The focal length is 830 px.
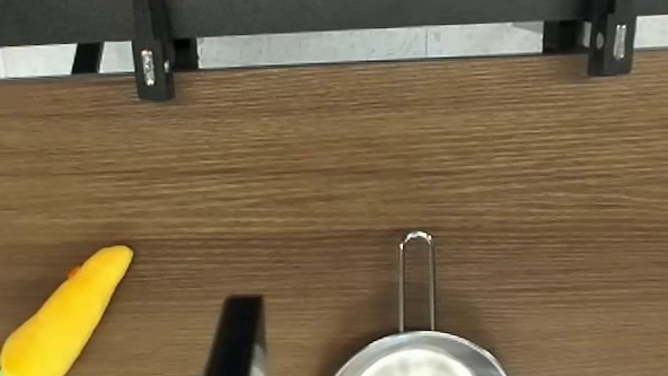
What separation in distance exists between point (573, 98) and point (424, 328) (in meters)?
0.181

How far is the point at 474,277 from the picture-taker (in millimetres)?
552

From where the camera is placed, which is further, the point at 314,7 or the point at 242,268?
the point at 242,268

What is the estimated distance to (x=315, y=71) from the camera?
51.3cm

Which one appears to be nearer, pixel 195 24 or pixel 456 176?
pixel 195 24

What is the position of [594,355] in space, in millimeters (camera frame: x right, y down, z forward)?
(182, 117, 569)

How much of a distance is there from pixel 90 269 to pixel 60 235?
0.043 meters

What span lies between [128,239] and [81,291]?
50mm

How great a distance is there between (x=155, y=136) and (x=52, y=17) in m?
0.090

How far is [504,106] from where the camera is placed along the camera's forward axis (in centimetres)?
51.9

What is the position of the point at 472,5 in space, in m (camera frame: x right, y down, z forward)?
(0.081, -0.106, 0.488)

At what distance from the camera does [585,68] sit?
0.511 meters

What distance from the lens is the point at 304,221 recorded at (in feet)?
1.773

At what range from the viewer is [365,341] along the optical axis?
22.26 inches

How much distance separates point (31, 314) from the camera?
559 millimetres

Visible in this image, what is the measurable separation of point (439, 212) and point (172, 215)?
174 millimetres

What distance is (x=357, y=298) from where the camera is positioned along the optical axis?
556mm

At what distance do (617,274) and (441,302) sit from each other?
0.393 ft

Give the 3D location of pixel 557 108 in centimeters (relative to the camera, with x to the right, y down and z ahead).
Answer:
(14.1, -4.9, 51.9)

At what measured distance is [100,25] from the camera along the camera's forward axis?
0.500 meters

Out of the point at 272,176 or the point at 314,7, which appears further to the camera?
the point at 272,176
